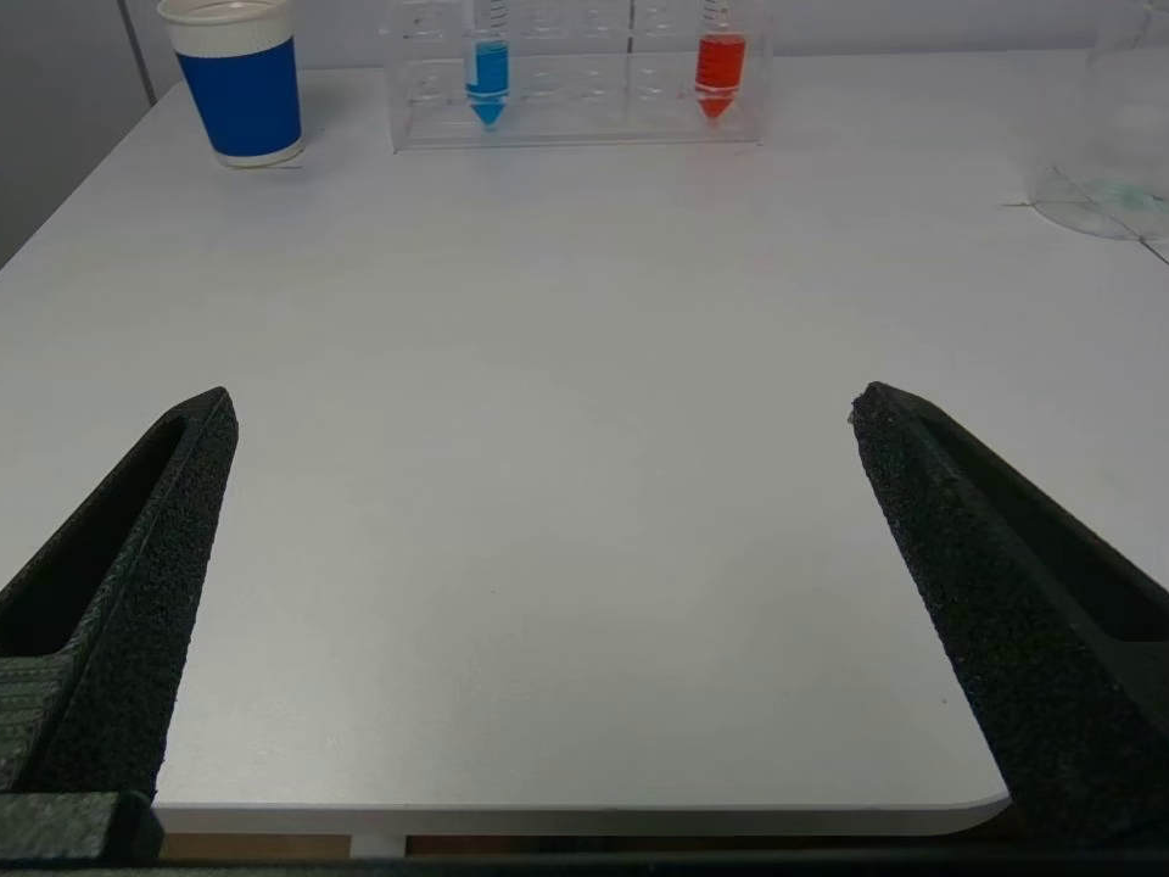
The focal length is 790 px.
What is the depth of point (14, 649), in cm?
7.6
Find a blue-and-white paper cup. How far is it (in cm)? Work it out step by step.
Position in the image: (259, 129)
Edge pixels: (189, 85), (296, 76)
Apparent size = √((296 − 189)² + (85 − 76)²) = 107 px
True size ≈ 6.4 cm
Distance = focal length × true size / apparent size = 790 × 6.4 / 107 = 47.3 cm
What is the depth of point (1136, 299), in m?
0.358
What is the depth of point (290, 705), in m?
0.228
